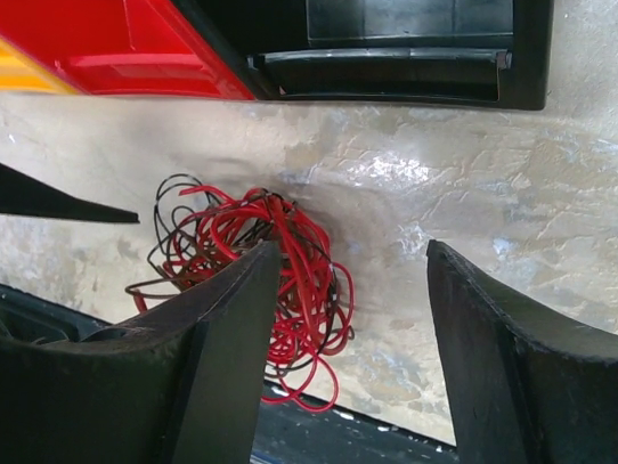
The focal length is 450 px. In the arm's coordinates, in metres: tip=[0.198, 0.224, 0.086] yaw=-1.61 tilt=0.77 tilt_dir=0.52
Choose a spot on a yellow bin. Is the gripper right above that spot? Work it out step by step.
Yellow bin: pixel (8, 70)
Going straight down, the gripper lands at: (424, 201)
Gap right in the image ≈ -0.235 m
Gap up in the image ≈ 0.064 m
Image right, in the arm's axes = (cos(yaw), sin(yaw)) = (cos(-1.61), sin(-1.61)) = (-0.039, -0.999)
Image up, in the arm's axes = (-sin(yaw), cos(yaw)) = (0.999, -0.039)
Move = gap right · image right + gap up · image up = -0.235 · (-0.039, -0.999) + 0.064 · (0.999, -0.039) = (0.073, 0.232) m
Goal = tip + move = (0.198, 0.224) + (0.073, 0.232) = (0.271, 0.456) m
Distance to move = √(0.073² + 0.232²) = 0.243 m
Lined up (within 0.02 m)? 0.243 ≥ 0.02, so no
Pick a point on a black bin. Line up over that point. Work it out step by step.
Black bin: pixel (373, 8)
Going straight down, the gripper lands at: (424, 201)
Gap right in the image ≈ -0.024 m
Gap up in the image ≈ 0.087 m
Image right, in the arm's axes = (cos(yaw), sin(yaw)) = (cos(-1.61), sin(-1.61)) = (-0.039, -0.999)
Image up, in the arm's axes = (-sin(yaw), cos(yaw)) = (0.999, -0.039)
Move = gap right · image right + gap up · image up = -0.024 · (-0.039, -0.999) + 0.087 · (0.999, -0.039) = (0.088, 0.021) m
Goal = tip + move = (0.198, 0.224) + (0.088, 0.021) = (0.286, 0.245) m
Distance to move = √(0.088² + 0.021²) = 0.090 m
Lined up before the move (within 0.02 m)? 0.090 ≥ 0.02, so no
